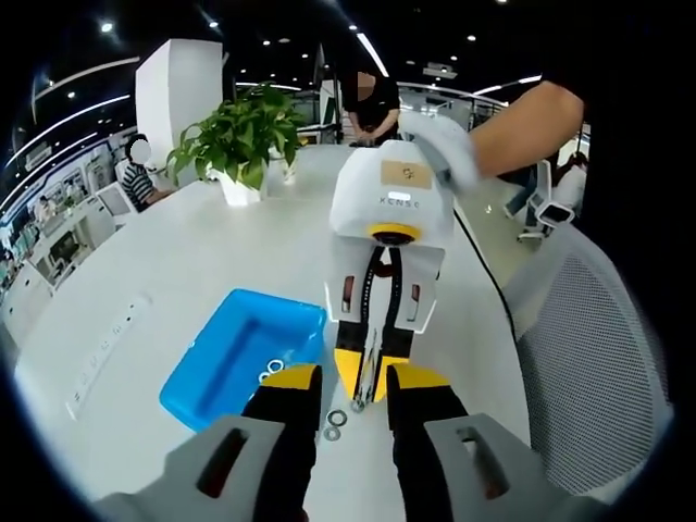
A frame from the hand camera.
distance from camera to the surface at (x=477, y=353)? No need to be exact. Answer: approx. 0.24 metres
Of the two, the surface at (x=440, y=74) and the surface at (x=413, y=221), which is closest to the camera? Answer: the surface at (x=413, y=221)
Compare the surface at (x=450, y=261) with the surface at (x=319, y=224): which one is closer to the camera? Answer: the surface at (x=450, y=261)
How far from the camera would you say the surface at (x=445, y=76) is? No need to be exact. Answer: approx. 3.84 metres
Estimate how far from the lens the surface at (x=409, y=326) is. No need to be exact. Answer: approx. 0.16 metres
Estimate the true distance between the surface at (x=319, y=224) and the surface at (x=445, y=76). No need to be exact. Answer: approx. 5.96 metres
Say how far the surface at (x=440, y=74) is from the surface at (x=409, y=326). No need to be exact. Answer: approx. 6.19 metres
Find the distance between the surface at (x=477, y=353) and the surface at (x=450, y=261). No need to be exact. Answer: approx. 0.19 metres
